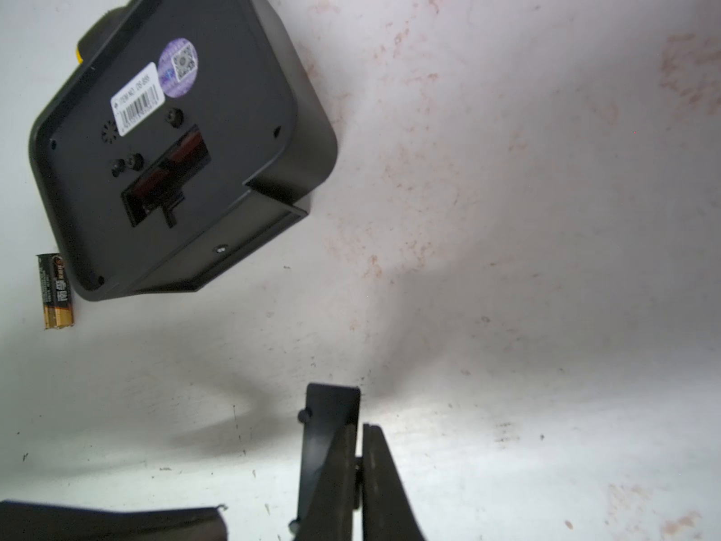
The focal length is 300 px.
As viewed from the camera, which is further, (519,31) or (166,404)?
(166,404)

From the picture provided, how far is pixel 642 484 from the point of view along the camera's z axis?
115 mm

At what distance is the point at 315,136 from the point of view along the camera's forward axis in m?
0.125

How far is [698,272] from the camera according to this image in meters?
0.107

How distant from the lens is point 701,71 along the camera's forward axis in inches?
4.11

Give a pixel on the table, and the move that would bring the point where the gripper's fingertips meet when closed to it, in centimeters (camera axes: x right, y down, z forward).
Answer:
(526, 281), offset (6.8, -4.6, 2.8)

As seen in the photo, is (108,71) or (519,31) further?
(108,71)

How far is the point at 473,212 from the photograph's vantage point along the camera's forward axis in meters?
0.128

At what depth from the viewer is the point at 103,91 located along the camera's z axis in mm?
144

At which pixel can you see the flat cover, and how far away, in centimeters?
(329, 407), 9.1 centimeters

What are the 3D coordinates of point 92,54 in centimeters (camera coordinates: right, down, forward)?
(-12.9, -9.6, 14.1)

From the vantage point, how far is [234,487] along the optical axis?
0.571ft

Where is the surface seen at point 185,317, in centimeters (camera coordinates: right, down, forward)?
(-10.5, 2.6, 18.0)

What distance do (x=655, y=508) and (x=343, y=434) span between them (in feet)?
0.401

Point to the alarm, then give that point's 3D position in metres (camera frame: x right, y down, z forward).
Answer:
(217, 117), at (-0.059, -0.059, 0.122)

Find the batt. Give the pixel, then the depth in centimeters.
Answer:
(56, 290), 20.2 centimeters

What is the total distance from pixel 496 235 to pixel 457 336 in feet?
0.142

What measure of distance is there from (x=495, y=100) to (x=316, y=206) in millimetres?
88

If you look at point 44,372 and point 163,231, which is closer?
point 163,231

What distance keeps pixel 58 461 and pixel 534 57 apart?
38.3 cm

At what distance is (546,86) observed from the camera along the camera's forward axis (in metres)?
0.118
